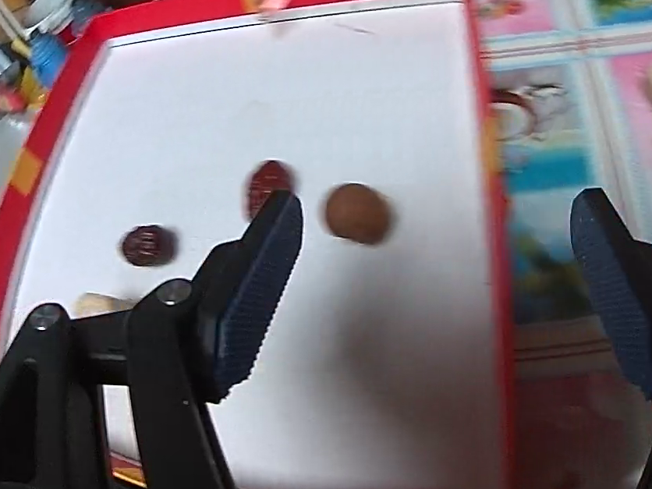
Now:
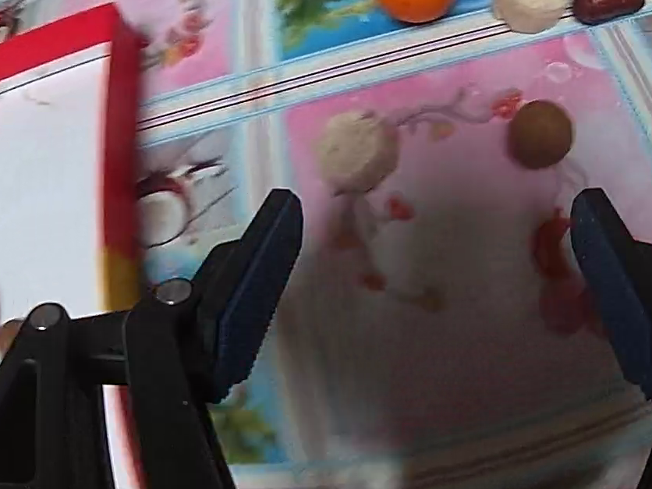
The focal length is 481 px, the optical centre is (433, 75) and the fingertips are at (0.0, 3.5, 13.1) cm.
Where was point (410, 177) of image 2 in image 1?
out of view
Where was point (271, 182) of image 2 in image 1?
[606, 102]
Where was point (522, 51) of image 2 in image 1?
out of view
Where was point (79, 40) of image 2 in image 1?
out of view
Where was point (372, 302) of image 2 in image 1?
out of view
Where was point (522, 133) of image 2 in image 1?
out of view
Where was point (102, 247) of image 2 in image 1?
[477, 133]
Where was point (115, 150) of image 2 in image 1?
[478, 66]
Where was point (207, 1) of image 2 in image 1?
out of view
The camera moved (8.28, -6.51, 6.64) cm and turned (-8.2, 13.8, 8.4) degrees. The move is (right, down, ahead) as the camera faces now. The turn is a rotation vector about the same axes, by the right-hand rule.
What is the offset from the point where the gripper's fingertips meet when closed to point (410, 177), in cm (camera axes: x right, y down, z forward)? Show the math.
In image 1: out of view, so can't triangulate
Depth by eye ~ 15.9 cm
Right of the camera = (x - centre x) * depth / focal length = (410 - 433) * 15.9 / 481 = -0.8 cm
Down from the camera = (y - centre y) * depth / focal length = (177 - 75) * 15.9 / 481 = 3.4 cm
Offset = (right, down, depth) - fingertips = (-0.8, 3.4, 15.9) - (0.0, 3.5, 13.1) = (-0.8, -0.1, 2.8) cm
If I closed now, would that point be between the fingertips? no
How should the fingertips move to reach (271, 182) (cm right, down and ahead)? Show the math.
In image 1: (606, 102)
Lens distortion: too large to triangulate
Depth by eye ~ 16.0 cm
Right of the camera ~ -5.7 cm
Down from the camera ~ 3.8 cm
Offset = (right, down, depth) - fingertips = (-5.7, 3.8, 16.0) - (0.0, 3.5, 13.1) = (-5.7, 0.3, 2.9) cm
If I closed now, would that point be between the fingertips? no
